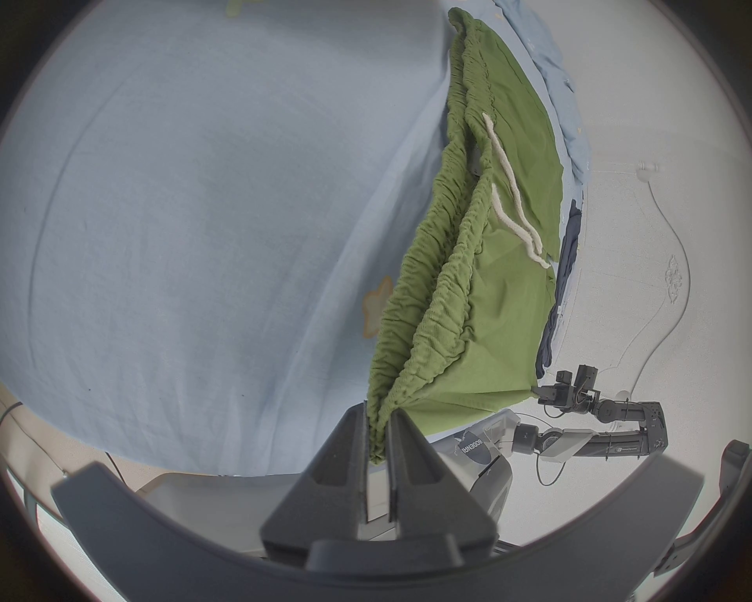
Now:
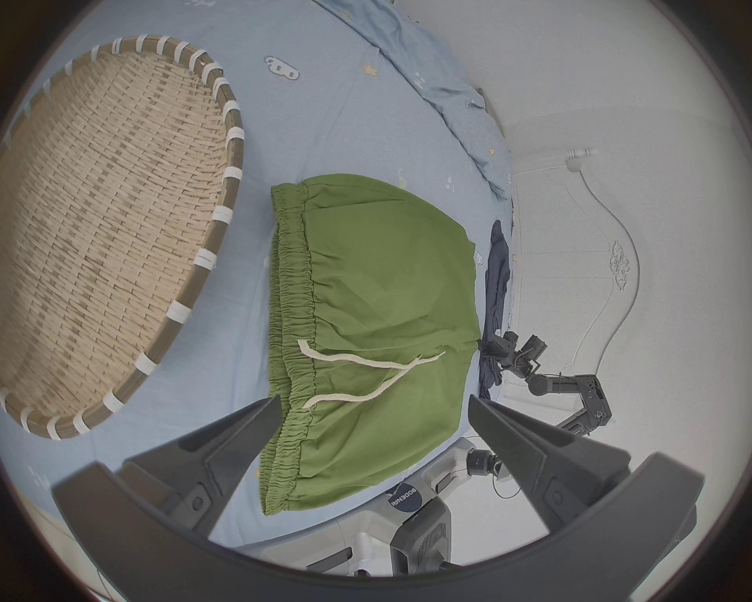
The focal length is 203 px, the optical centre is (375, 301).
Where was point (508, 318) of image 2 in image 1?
[563, 305]
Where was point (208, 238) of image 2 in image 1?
moved
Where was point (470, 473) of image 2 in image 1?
[513, 448]
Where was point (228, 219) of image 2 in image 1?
moved
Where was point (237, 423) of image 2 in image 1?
on the gripper
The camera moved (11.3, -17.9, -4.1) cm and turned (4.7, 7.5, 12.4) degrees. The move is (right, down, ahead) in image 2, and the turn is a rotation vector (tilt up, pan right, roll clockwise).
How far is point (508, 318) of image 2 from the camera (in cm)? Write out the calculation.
In image 1: (563, 305)
Lens distortion: too large to triangulate
Depth by eye ≈ 87.0 cm
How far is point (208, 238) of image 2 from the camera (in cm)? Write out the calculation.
In image 1: it moved, so can't triangulate
Depth by eye ≈ 7.9 cm
